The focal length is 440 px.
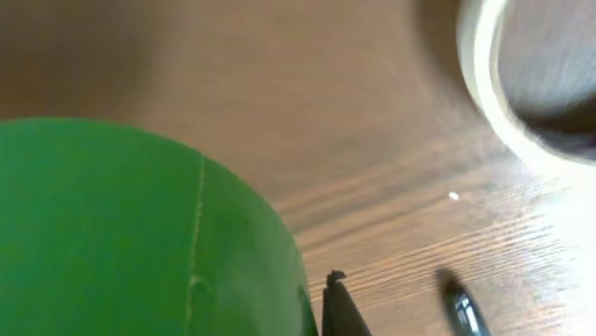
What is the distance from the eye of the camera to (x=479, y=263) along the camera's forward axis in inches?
7.72

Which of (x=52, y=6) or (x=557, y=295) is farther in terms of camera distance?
(x=557, y=295)

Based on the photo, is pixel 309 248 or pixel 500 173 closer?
pixel 500 173

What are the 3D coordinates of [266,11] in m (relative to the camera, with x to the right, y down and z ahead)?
(-0.012, -0.060, 0.165)

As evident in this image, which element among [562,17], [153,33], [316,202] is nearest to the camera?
[562,17]

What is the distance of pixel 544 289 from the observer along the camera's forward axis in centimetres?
19.7

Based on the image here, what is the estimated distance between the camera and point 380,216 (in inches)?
7.62

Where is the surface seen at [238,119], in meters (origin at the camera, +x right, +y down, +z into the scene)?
(-0.025, -0.021, 0.185)

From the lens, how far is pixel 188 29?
0.565 ft

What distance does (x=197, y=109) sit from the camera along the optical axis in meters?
0.185

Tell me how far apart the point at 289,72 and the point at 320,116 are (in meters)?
0.022

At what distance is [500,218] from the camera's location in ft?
0.611

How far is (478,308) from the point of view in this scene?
8.02 inches

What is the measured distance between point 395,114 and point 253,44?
62mm

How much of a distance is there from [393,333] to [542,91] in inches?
5.14

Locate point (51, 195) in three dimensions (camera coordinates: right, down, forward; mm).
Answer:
(-35, 4, 64)

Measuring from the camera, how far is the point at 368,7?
0.159 meters

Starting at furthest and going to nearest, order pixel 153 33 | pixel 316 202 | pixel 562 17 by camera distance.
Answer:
1. pixel 316 202
2. pixel 153 33
3. pixel 562 17

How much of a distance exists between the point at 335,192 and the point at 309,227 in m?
0.022

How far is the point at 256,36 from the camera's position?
0.169m

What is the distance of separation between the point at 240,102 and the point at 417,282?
11.4cm

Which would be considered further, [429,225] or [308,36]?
[429,225]
